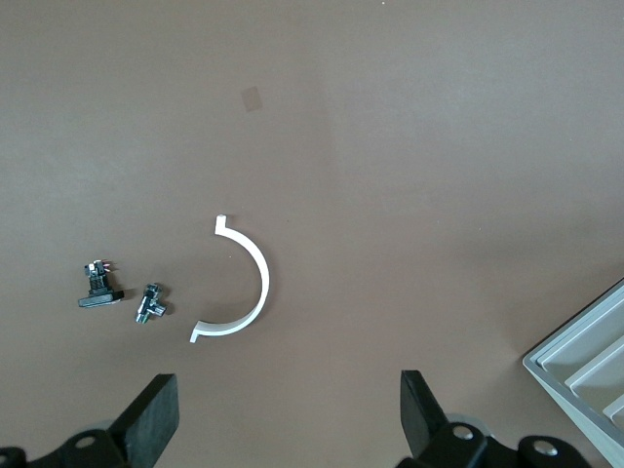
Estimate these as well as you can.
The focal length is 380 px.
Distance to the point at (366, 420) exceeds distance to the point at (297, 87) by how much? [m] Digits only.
0.090
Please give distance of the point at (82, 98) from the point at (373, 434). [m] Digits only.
0.663
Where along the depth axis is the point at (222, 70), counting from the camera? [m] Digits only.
0.509
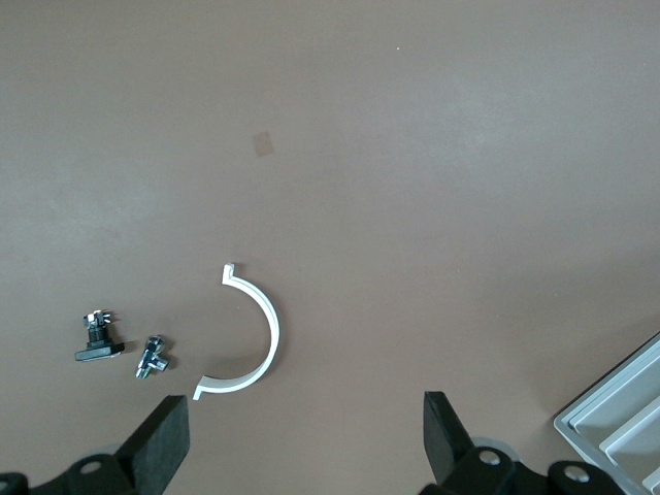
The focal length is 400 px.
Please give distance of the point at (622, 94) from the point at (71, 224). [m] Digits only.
0.757
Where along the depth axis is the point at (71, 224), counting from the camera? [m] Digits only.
0.540
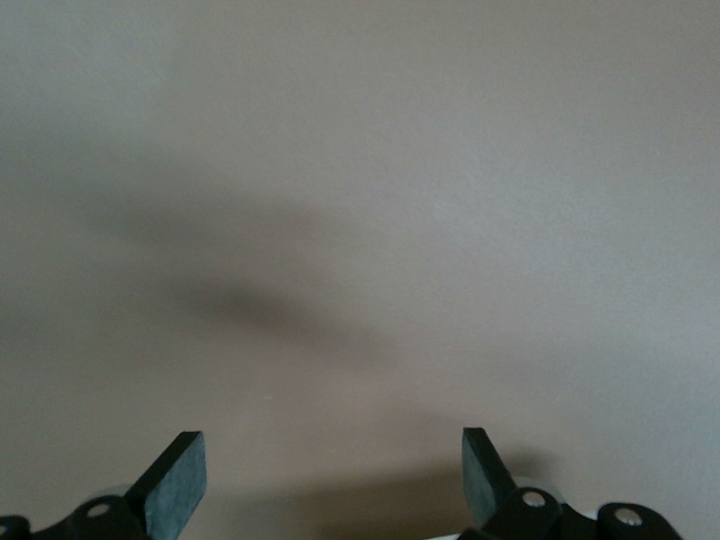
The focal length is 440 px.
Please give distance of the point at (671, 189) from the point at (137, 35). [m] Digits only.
0.368
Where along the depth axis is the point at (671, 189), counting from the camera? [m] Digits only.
0.305
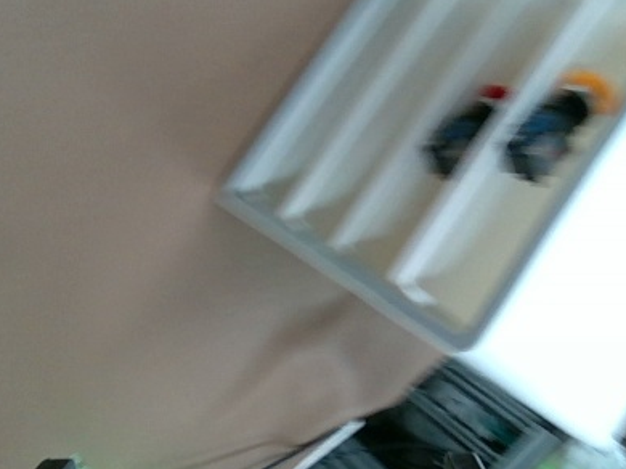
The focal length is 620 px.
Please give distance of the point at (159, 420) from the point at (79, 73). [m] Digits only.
0.363
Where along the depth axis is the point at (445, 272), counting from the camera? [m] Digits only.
0.416
